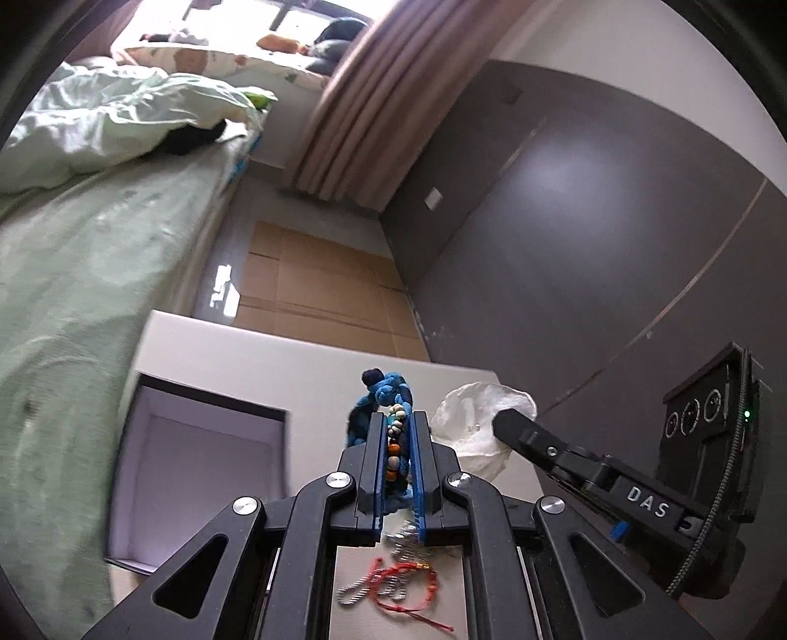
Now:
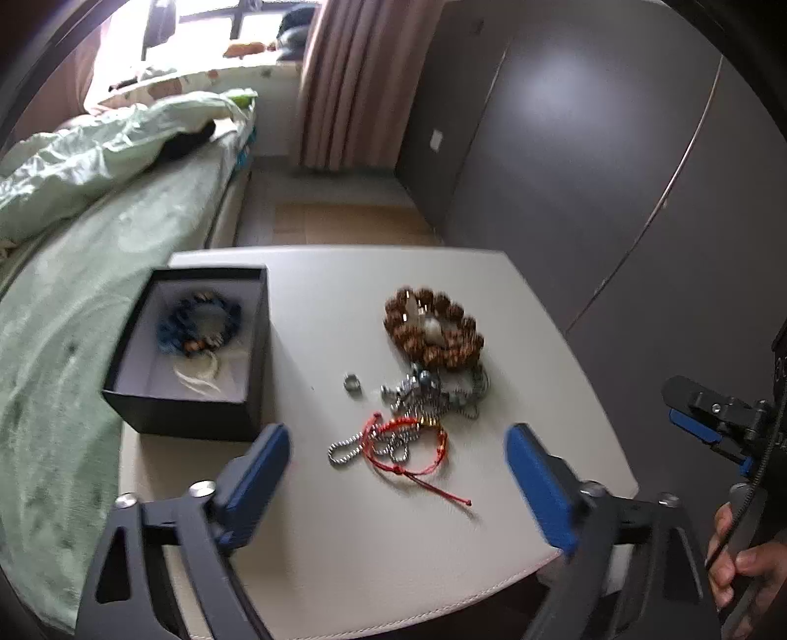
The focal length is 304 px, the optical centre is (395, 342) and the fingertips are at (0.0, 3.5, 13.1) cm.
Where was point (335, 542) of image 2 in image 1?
out of view
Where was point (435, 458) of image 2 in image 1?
[427, 595]
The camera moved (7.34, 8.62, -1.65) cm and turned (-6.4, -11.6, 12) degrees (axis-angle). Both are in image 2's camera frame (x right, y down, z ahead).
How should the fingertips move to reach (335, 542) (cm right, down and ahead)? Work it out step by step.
In image 1: out of view, so can't triangulate
Depth ≈ 15.3 cm
Right of the camera ≈ -3.7 cm
Down from the camera ≈ 12.1 cm
From the fingertips = (right, down, depth) − fingertips = (-3.7, 12.1, 15.3) − (0.0, 3.5, 13.1) = (-3.7, 8.6, 2.2) cm
Between the fingers? no
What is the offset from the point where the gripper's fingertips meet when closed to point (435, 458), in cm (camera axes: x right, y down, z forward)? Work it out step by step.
In image 1: (427, 595)
Lens distortion: too large to triangulate
Depth ≈ 20.7 cm
Right of the camera ≈ 2.9 cm
Down from the camera ≈ 8.3 cm
From the fingertips = (right, down, depth) − fingertips = (2.9, 8.3, 20.7) − (0.0, 3.5, 13.1) = (2.9, 4.8, 7.6) cm
Between the fingers? no
